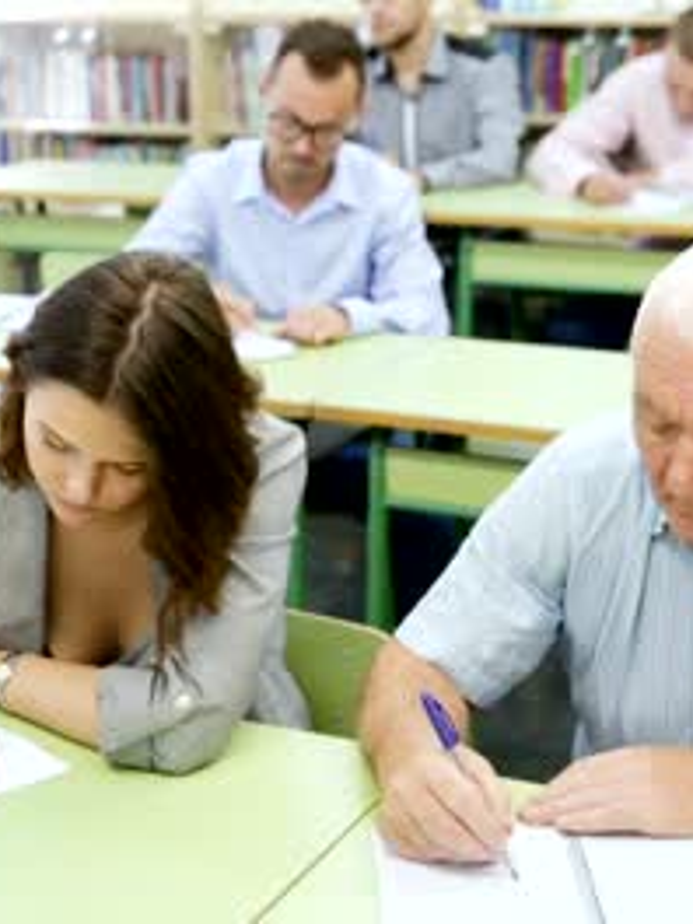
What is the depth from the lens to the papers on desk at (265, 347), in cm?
376.8
